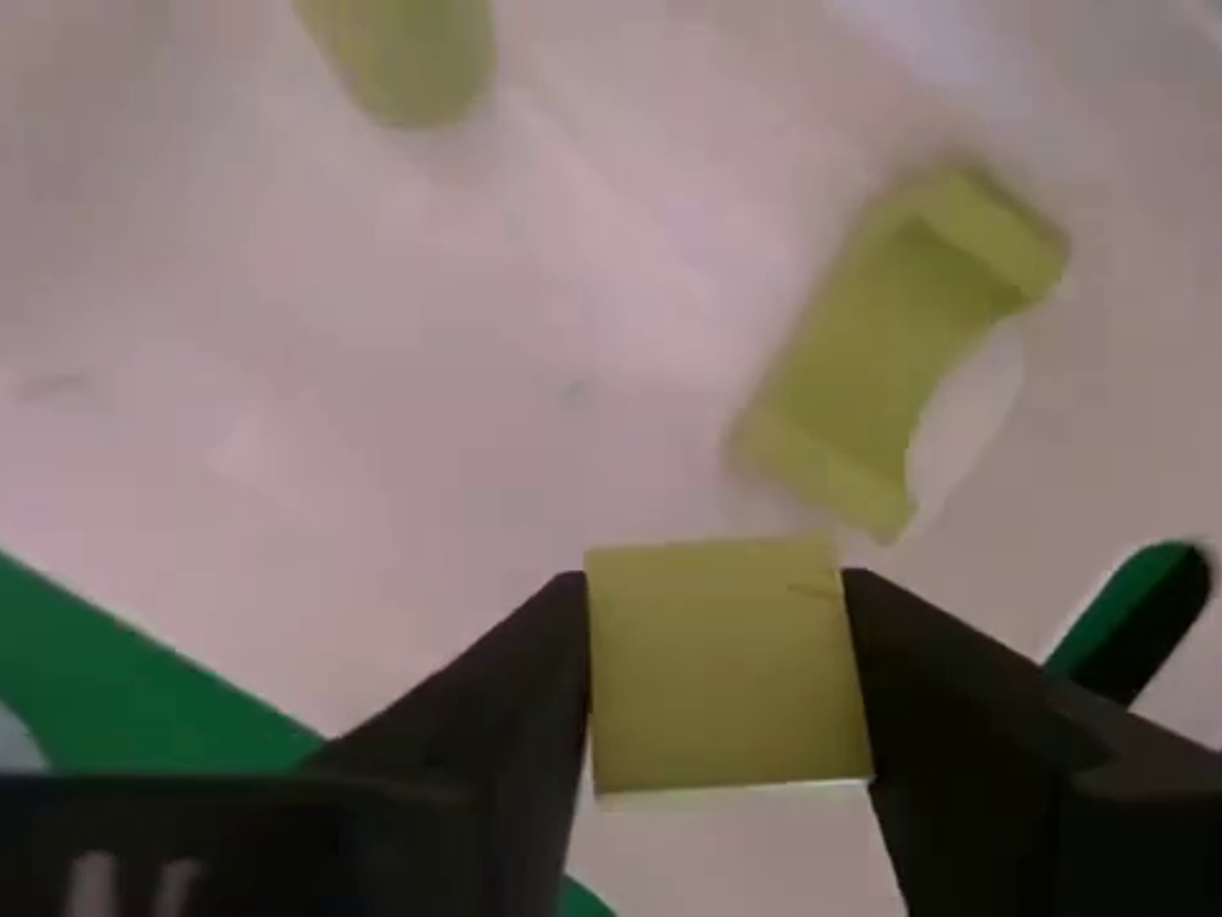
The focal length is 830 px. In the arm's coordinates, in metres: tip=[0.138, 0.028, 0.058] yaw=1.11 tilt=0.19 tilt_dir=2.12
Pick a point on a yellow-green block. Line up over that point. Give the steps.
Yellow-green block: at (729, 668)
Where the gripper would land: (706, 604)
Error right in the picture ≈ -0.001 m
Error up in the picture ≈ -0.002 m
Picture right, in the arm's axes = (cos(yaw), sin(yaw)) = (cos(1.11), sin(1.11)) = (0.445, 0.896)
Picture up, in the arm's axes = (-sin(yaw), cos(yaw)) = (-0.896, 0.445)
Move = error right · picture right + error up · picture up = -0.001 · (0.445, 0.896) + (-0.002) · (-0.896, 0.445) = (0.001, -0.002) m
New position = tip + move = (0.138, 0.028) + (0.001, -0.002) = (0.139, 0.026) m
Length of the move = √(0.001² + (-0.002)²) = 0.002 m
Lined up to begin with (within 0.02 m)? 0.002 < 0.02, so yes
